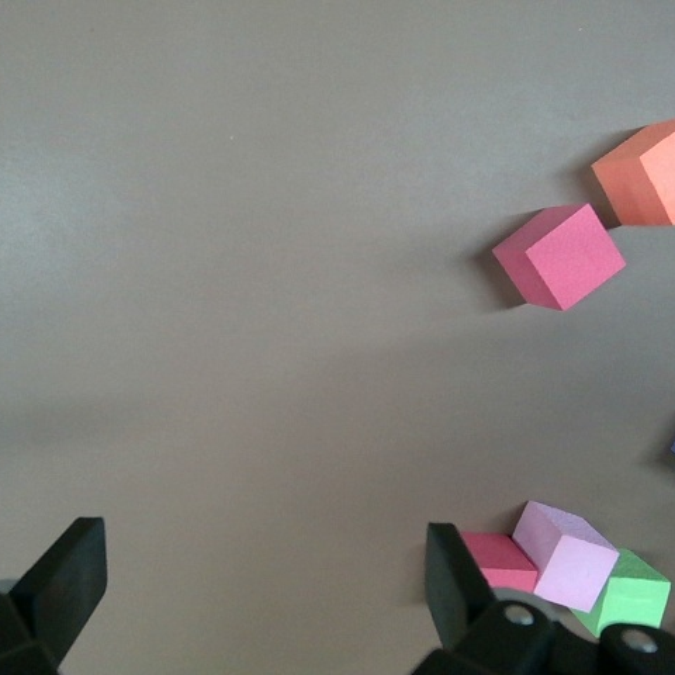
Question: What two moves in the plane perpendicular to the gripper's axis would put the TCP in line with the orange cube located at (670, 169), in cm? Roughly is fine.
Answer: 29 to the right / 17 up

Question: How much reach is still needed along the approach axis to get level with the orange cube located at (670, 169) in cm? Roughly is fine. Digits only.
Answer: 26

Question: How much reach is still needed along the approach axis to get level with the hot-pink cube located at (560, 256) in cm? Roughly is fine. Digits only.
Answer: 26

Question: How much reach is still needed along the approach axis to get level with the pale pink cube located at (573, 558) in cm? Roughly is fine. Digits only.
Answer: 29

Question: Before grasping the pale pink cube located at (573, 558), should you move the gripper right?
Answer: yes

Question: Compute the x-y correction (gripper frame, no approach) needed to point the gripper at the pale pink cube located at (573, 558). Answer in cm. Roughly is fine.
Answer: 25 to the right / 15 down

